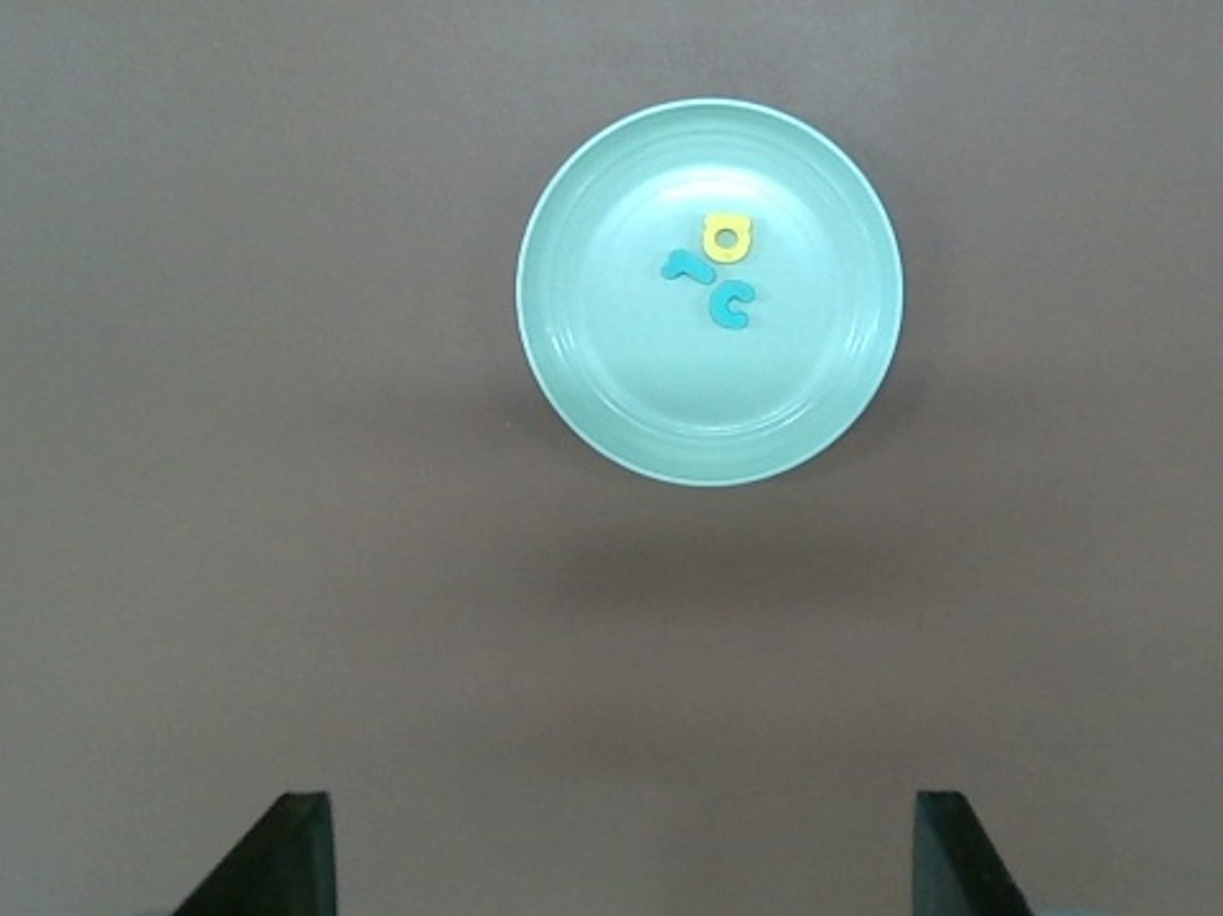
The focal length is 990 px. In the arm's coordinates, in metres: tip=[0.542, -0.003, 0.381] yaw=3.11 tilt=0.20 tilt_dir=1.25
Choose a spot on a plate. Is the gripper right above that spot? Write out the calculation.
Plate: at (708, 263)
Spot straight below the gripper: (709, 361)
Offset right in the image ≈ 0.000 m
Offset up in the image ≈ 0.052 m
Image right, in the arm's axes = (cos(yaw), sin(yaw)) = (cos(3.11), sin(3.11)) = (-1.000, 0.032)
Image up, in the arm's axes = (-sin(yaw), cos(yaw)) = (-0.032, -1.000)
Move = offset right × image right + offset up × image up = 0.000 × (-1.000, 0.032) + 0.052 × (-0.032, -1.000) = (-0.002, -0.052) m
Goal = tip + move = (0.542, -0.003) + (-0.002, -0.052) = (0.540, -0.055) m
Distance to move = √((-0.002)² + (-0.052)²) = 0.052 m
Lined up (within 0.02 m)? 0.052 ≥ 0.02, so no
